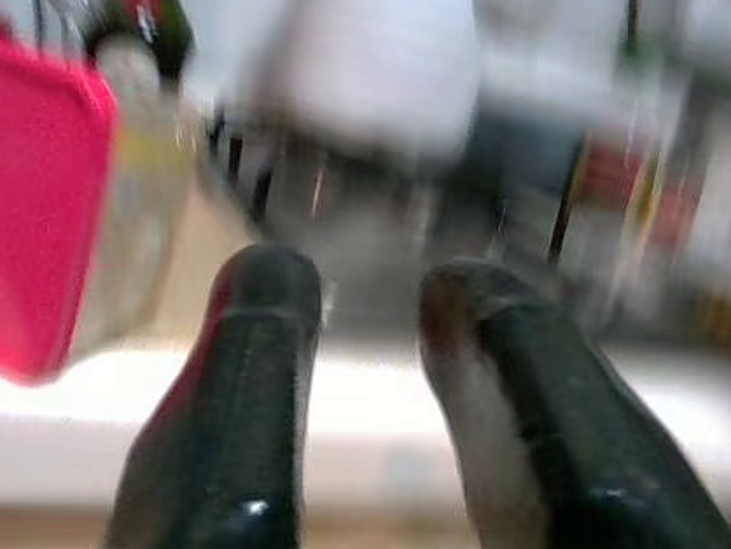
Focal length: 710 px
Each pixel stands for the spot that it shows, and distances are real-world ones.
dist the spot at pixel (345, 0) to the spot at pixel (109, 41) ... 21.2 centimeters
dist the spot at pixel (369, 458) to the spot at pixel (355, 439) ... 1.0 centimeters
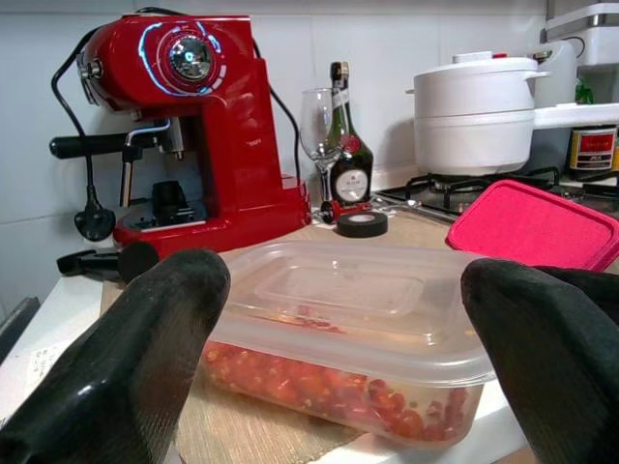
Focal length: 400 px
dist the spot at pixel (562, 346) to the spot at pixel (255, 445) ... 17.1 centimeters
dist the spot at pixel (299, 145) to the spot at pixel (407, 363) ... 54.8 centimeters
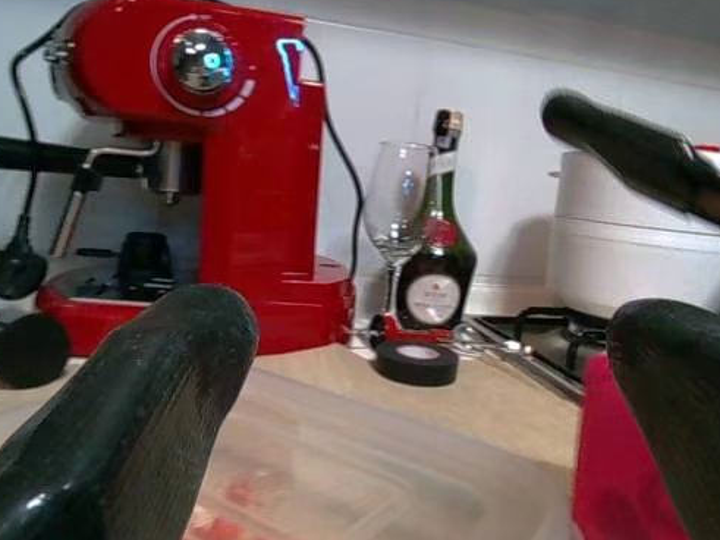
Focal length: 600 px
dist the spot at pixel (433, 317) to the spot at pixel (110, 144) ... 40.2 centimeters
dist the spot at pixel (458, 360) to the spot at pixel (182, 53) ... 33.5 centimeters
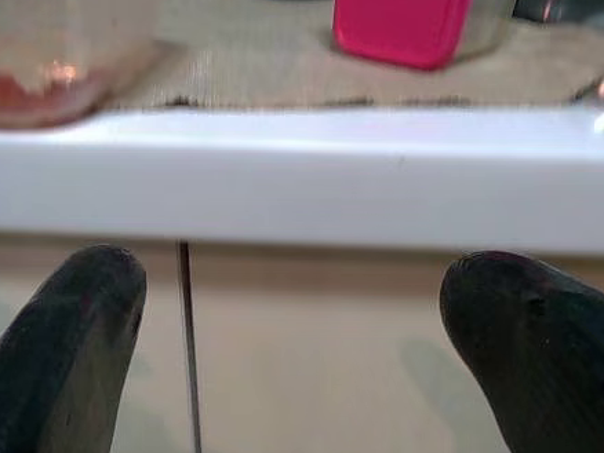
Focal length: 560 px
dist the spot at pixel (43, 351) to the spot at pixel (273, 223) ... 13.5 centimeters
dist the spot at pixel (458, 80) to the spot at pixel (294, 99) ... 7.5 centimeters
